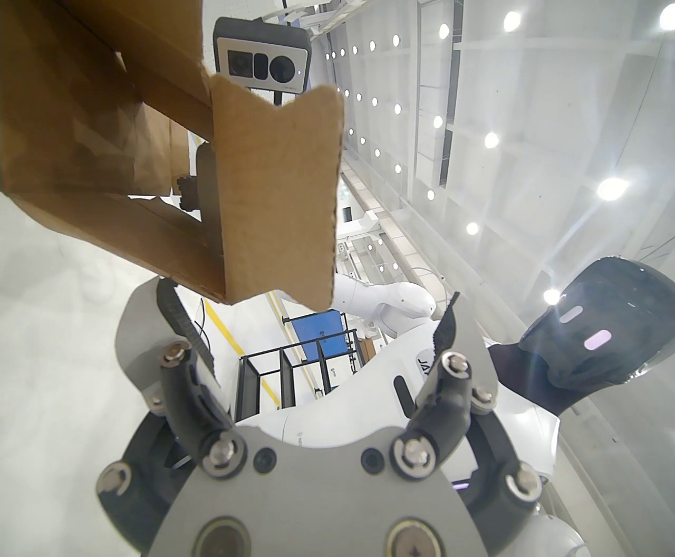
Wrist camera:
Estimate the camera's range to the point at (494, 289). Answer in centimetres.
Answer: about 404.7 centimetres
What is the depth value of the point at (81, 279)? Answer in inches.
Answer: about 12.4 inches
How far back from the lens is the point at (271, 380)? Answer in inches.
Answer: about 112.5 inches
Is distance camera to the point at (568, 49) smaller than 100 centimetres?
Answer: nope
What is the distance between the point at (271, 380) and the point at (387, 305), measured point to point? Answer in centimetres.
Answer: about 258.0 centimetres
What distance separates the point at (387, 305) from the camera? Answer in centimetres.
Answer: about 61.9 centimetres
